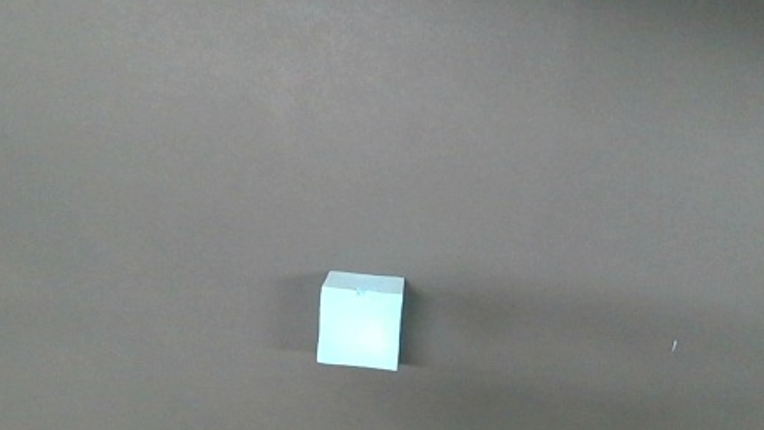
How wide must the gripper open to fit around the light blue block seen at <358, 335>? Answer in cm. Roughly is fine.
around 6 centimetres
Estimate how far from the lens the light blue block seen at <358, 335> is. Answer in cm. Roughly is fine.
around 47 centimetres
